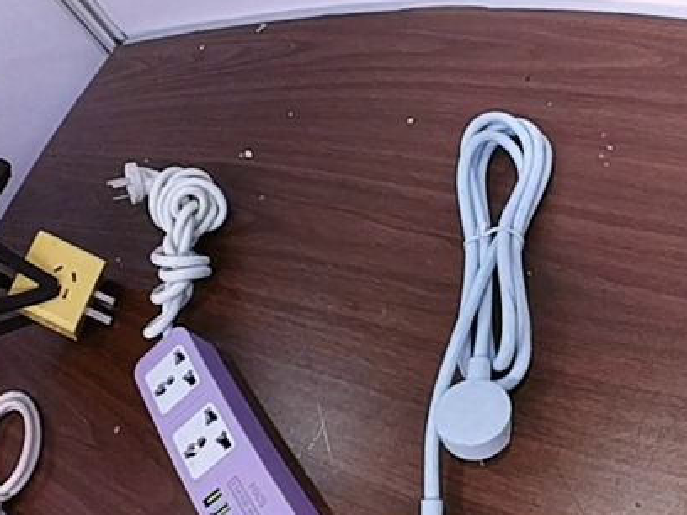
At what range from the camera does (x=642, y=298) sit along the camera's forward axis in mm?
272

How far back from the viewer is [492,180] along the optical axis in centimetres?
34.9

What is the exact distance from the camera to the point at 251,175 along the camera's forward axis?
444 millimetres

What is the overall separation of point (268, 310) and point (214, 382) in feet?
0.219

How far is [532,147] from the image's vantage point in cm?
33.2

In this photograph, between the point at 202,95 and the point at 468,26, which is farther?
the point at 202,95

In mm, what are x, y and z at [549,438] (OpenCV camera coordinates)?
(101, 89, 258)

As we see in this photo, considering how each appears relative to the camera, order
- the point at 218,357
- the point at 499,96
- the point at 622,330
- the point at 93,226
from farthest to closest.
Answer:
the point at 93,226
the point at 499,96
the point at 218,357
the point at 622,330

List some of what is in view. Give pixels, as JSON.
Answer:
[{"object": "bundled pale blue cord", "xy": [497, 256]}]

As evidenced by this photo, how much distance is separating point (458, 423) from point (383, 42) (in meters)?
0.341

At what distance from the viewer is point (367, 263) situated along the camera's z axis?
0.357 metres

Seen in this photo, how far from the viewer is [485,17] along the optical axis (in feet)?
1.425

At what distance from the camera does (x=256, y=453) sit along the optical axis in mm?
286

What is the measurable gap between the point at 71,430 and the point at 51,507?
0.063m

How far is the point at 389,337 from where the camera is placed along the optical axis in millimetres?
324

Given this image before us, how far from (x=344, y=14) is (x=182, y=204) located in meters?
0.251

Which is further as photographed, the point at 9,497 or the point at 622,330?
the point at 9,497

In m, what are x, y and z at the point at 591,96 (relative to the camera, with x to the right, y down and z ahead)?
(0.166, -0.111, 0.351)
